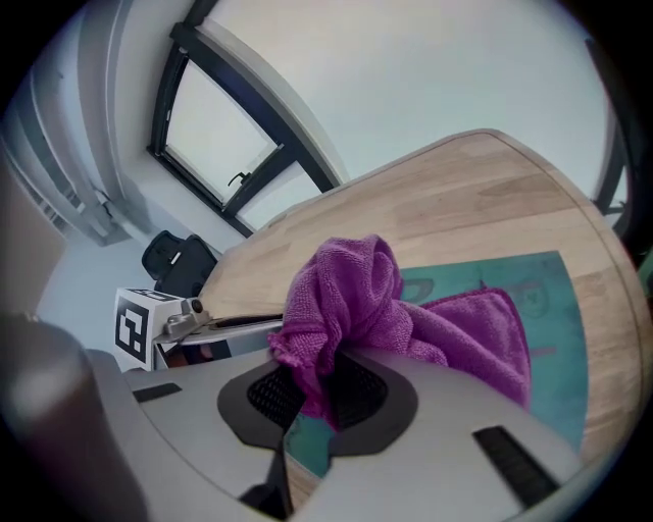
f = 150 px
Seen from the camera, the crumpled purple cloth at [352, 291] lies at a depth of 0.086 m.
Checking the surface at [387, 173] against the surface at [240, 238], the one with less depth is the surface at [387, 173].
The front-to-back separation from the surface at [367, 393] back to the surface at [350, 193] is 0.263 m.
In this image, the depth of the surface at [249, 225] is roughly 1.203 m.
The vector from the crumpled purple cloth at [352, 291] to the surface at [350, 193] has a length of 0.302 m.
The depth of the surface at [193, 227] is 0.899 m.
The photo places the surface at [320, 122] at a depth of 0.531 m.
